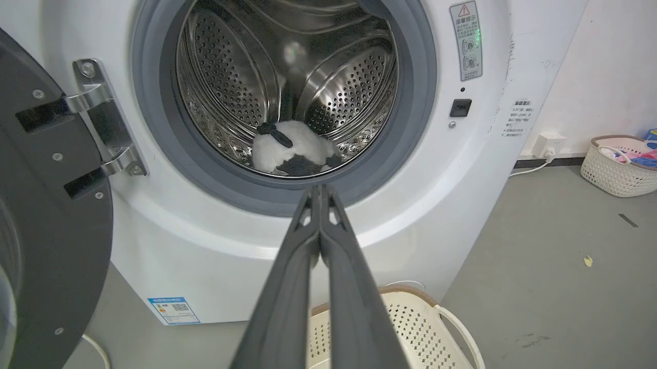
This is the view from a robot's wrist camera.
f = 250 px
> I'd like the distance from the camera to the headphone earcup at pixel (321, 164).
I don't see the headphone earcup anywhere in the frame.
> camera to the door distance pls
roughly 0.230 metres
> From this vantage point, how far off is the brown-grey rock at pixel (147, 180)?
This image doesn't seem to have a brown-grey rock in it.
